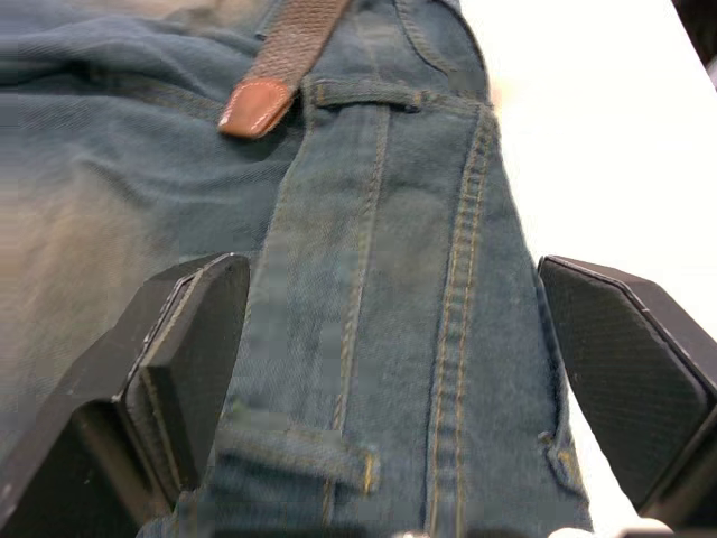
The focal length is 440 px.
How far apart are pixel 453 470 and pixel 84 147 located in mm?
215

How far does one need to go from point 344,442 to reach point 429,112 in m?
0.164

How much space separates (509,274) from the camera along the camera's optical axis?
0.191m

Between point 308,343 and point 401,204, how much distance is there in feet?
0.252

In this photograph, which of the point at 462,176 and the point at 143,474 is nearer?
the point at 143,474

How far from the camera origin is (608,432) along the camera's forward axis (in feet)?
0.249

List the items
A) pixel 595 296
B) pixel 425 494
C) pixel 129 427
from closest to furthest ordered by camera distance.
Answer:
pixel 129 427 → pixel 595 296 → pixel 425 494

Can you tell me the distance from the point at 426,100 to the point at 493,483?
7.02 inches

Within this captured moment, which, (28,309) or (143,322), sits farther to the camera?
(28,309)

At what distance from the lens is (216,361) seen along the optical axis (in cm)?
7.9

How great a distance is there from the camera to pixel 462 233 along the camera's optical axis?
197 millimetres

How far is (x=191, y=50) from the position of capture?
233mm

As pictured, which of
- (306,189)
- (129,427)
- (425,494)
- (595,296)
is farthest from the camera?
(306,189)

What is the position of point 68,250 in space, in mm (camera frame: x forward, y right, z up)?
(188, -125, 8)

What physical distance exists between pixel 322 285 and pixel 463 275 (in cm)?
6.0

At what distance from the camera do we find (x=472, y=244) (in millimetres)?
195

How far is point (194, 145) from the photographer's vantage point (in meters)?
0.217

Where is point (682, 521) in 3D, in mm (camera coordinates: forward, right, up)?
(62, 46, -36)

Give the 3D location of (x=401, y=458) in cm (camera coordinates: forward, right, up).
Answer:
(14.4, 1.4, -6.2)

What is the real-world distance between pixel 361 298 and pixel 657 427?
11.6 centimetres

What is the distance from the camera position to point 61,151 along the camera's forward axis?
0.684 feet

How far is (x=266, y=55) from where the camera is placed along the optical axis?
0.237 meters

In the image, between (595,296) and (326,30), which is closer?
(595,296)
